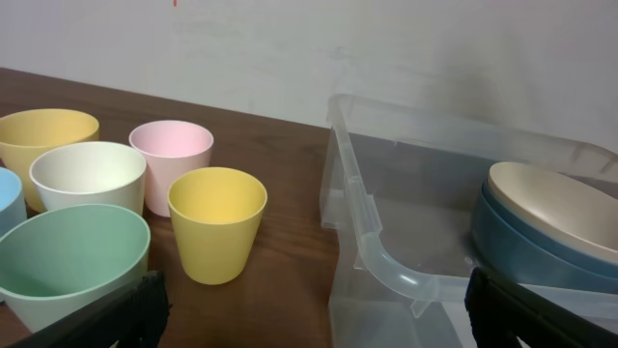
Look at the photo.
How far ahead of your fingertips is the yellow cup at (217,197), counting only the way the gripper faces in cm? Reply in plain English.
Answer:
Moving straight along its axis, the tool tip reaches the level of the yellow cup at (217,197) after 18.2 cm.
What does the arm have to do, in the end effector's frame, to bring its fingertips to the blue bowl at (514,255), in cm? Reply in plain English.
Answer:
The hand-frame displacement from the fingertips to the blue bowl at (514,255) is 20.9 cm right, 14.4 cm down and 18.1 cm forward.
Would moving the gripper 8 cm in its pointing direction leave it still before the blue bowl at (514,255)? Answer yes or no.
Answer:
Yes
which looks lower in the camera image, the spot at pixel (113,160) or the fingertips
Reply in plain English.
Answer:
The fingertips are lower in the camera image.
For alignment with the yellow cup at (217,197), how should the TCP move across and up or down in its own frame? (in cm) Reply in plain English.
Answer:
The in-plane displacement from the gripper axis to the yellow cup at (217,197) amounts to 8.7 cm left and 7.6 cm down.
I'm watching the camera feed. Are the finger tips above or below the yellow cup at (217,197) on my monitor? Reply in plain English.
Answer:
The finger tips appear below the yellow cup at (217,197) in the picture.
